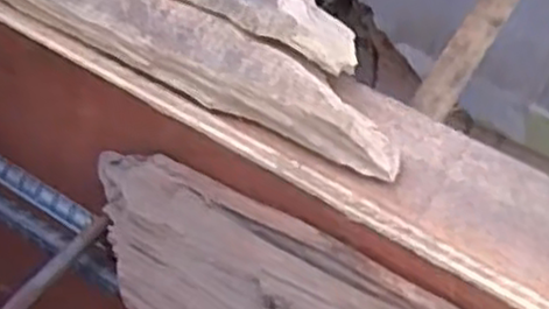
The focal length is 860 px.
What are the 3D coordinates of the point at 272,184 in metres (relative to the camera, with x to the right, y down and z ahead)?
(-0.001, 0.012, 0.340)

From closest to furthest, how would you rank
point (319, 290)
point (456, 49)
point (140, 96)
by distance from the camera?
1. point (319, 290)
2. point (140, 96)
3. point (456, 49)

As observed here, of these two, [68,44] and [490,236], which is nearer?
[490,236]

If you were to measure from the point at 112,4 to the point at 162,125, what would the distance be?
56mm

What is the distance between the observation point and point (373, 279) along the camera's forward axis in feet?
1.059

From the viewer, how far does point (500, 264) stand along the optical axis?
31.9cm

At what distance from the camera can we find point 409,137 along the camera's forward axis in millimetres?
355

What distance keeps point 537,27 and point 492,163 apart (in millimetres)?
1141

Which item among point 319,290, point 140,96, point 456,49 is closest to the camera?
point 319,290

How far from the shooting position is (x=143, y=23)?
13.92 inches

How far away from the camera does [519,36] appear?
145.0 cm

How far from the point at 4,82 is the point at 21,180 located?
0.164 ft

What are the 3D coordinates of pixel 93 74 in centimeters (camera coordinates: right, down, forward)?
(-7.8, -3.4, 36.4)

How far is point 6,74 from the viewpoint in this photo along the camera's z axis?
402mm

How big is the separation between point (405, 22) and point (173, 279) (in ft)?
4.155

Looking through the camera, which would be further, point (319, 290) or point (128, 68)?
point (128, 68)

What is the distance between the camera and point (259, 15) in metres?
0.349

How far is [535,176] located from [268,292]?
0.116 meters

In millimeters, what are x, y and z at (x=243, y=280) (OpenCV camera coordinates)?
(-12, 48, 334)

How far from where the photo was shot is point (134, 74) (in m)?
0.361

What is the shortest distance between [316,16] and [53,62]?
0.118 meters

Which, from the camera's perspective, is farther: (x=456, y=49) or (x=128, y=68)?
(x=456, y=49)

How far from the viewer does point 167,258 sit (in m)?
0.339
